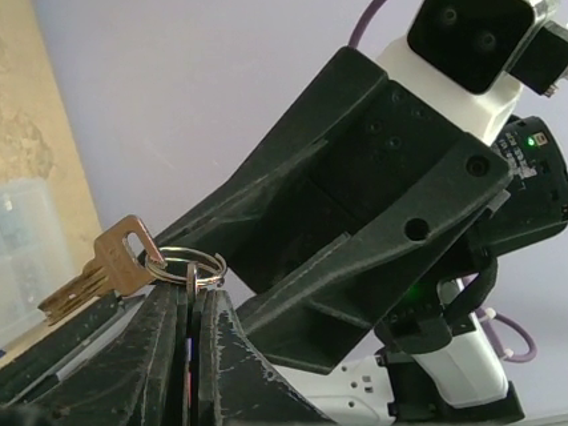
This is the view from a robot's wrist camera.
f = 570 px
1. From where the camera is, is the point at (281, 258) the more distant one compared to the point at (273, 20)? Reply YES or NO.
NO
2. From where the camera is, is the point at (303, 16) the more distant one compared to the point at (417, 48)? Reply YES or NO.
YES
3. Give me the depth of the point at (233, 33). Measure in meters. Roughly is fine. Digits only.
0.76
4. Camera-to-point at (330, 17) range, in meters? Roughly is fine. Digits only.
0.75
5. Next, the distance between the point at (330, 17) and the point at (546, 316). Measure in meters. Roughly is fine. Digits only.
0.47
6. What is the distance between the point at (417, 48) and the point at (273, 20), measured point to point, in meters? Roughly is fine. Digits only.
0.55
